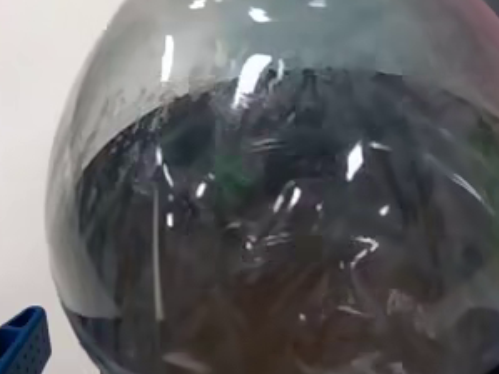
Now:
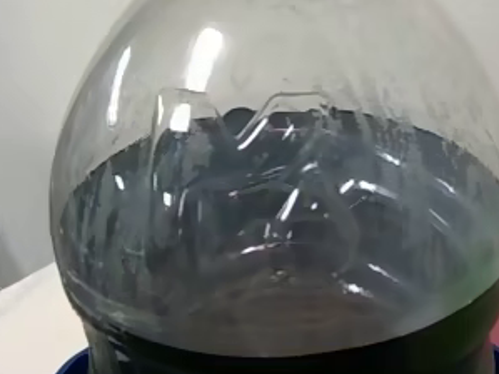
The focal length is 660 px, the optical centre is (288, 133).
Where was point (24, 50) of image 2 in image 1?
out of view
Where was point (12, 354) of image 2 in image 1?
out of view
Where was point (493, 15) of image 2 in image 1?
out of view
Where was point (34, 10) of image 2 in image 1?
out of view
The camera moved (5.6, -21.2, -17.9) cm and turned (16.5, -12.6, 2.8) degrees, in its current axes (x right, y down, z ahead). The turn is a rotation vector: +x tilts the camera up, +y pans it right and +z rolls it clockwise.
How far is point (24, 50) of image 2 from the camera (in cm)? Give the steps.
In image 1: out of view, so can't triangulate
Estimated depth ≈ 93.2 cm
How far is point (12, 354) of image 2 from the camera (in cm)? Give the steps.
In image 1: out of view, so can't triangulate
Estimated depth ≈ 78.6 cm
